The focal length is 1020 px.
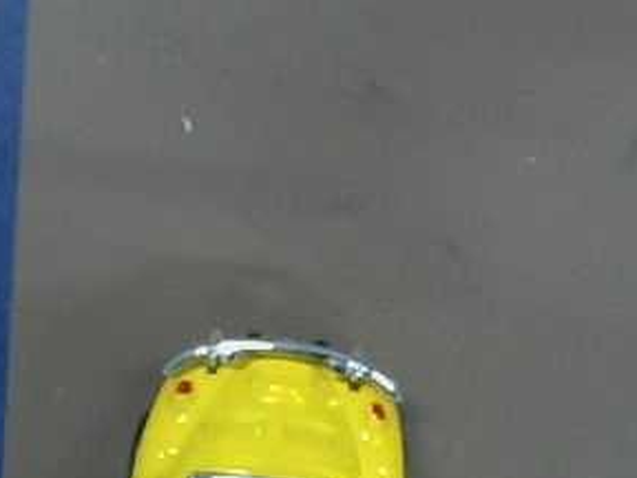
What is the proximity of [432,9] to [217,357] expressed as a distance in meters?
0.071

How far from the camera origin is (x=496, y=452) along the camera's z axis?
0.189m

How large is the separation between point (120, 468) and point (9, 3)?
3.39 inches

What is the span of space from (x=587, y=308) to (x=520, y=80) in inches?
1.70

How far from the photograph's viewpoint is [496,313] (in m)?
0.186

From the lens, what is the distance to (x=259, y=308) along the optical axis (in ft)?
0.615

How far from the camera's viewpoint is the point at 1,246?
18.8 cm

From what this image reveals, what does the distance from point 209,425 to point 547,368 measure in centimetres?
6.3

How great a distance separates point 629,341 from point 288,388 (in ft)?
0.210

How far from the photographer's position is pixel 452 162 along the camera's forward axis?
0.600 feet

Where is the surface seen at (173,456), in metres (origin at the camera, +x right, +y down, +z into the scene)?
(-0.024, 0.036, 0.168)

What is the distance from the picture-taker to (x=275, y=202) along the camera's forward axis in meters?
0.185

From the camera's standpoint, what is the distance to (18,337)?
7.47 inches

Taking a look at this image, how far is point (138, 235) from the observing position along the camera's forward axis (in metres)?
0.187

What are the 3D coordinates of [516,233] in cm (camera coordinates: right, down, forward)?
(3.6, -0.1, 18.4)

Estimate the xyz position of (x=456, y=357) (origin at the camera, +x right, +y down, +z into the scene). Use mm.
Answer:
(25, 22, 187)

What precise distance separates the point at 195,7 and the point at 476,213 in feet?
0.202

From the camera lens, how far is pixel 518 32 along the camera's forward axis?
18.0 centimetres
